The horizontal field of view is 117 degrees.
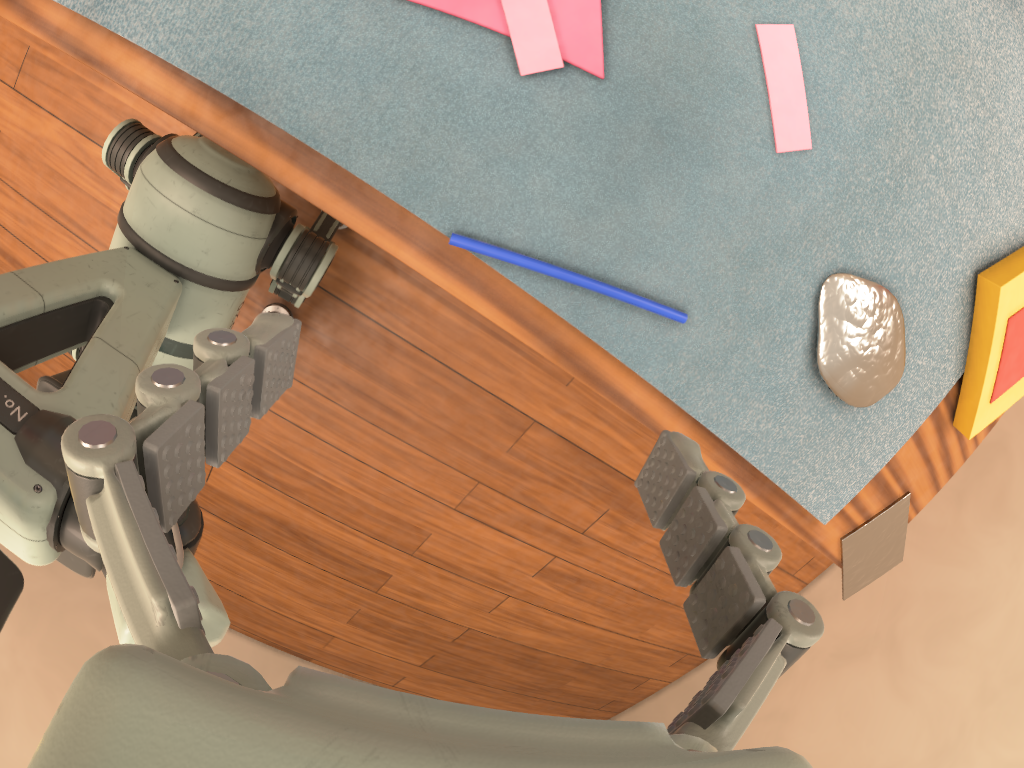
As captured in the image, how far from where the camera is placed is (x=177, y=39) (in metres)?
0.323

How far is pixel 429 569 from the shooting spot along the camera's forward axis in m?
1.729

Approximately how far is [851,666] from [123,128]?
2.973 m

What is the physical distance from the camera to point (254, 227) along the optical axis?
607 millimetres

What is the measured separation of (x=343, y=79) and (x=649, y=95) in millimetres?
282

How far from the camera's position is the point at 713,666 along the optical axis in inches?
90.24

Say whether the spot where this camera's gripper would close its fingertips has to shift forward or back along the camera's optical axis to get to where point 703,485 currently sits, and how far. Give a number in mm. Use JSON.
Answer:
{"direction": "back", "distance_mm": 20}

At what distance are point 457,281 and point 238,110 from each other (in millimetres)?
287

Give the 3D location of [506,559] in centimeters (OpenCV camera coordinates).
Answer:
(-2.0, 63.5, 173.4)

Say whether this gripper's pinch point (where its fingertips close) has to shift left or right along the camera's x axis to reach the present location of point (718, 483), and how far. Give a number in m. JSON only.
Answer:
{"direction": "right", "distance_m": 0.067}

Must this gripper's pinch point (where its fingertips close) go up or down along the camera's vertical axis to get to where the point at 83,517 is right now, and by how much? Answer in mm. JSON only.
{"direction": "down", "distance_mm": 17}

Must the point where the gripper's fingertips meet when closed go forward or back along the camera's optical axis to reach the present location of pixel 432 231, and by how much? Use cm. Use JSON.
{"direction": "forward", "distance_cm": 31.9}

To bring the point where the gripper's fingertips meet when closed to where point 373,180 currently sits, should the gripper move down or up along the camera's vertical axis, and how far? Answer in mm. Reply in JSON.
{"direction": "up", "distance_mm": 195}

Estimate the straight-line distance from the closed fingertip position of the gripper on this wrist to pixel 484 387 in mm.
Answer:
1234

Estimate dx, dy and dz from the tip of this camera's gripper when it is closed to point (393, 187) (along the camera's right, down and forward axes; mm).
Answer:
(-99, -189, 280)

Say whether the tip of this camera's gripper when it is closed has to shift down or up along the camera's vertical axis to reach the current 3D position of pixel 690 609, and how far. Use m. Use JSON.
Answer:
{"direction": "down", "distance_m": 0.048}

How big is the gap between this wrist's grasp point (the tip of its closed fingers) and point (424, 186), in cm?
34.7

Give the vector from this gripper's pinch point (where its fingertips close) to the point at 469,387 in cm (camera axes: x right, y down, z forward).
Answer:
(-10.7, 0.2, 122.8)

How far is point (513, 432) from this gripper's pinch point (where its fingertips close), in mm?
1322

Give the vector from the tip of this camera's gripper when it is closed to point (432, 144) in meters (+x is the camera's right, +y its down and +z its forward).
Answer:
(-0.062, -0.224, 0.264)
